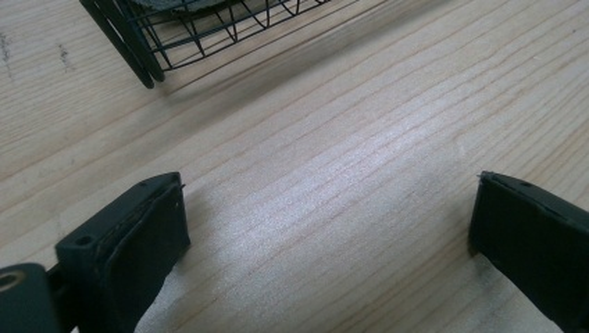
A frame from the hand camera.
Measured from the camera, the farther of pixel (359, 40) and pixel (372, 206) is pixel (359, 40).
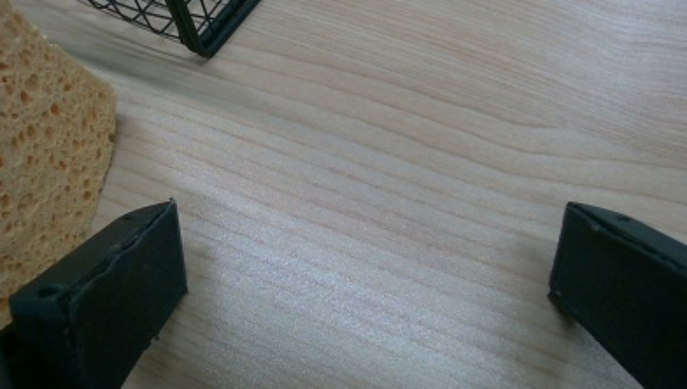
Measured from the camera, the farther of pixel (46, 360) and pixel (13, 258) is pixel (13, 258).
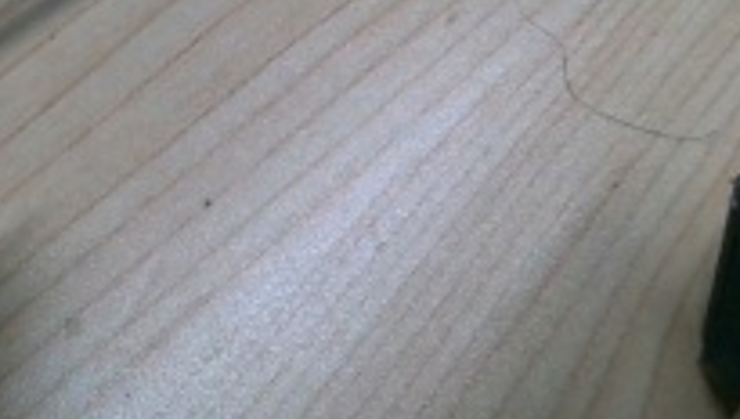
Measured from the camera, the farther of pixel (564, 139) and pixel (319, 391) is pixel (564, 139).
